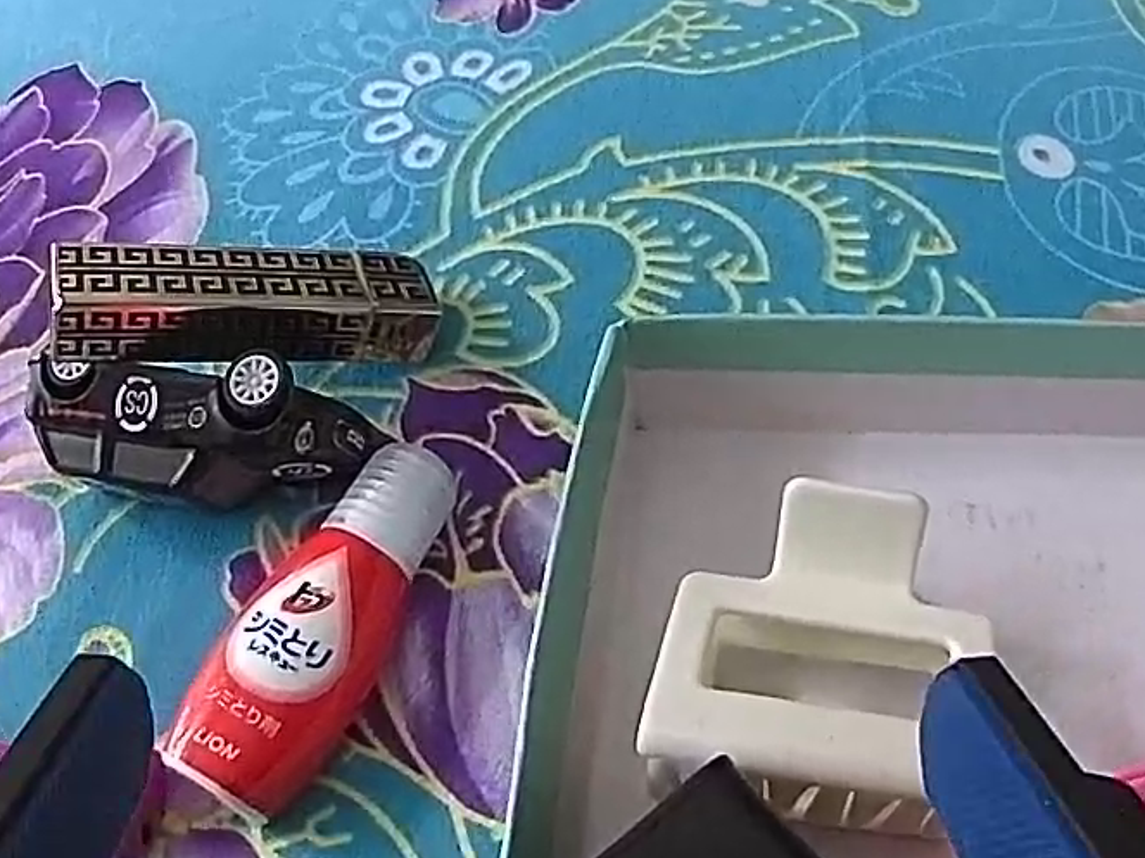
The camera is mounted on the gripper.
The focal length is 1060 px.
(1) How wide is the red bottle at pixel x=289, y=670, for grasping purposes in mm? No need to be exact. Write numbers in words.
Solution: twenty-four millimetres
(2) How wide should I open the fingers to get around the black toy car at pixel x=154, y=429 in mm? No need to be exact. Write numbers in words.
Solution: twenty-six millimetres
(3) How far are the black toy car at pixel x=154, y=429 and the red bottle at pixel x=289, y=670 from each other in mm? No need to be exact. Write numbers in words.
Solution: fifty-five millimetres
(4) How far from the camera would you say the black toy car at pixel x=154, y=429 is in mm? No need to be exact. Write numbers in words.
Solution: one hundred ninety-three millimetres
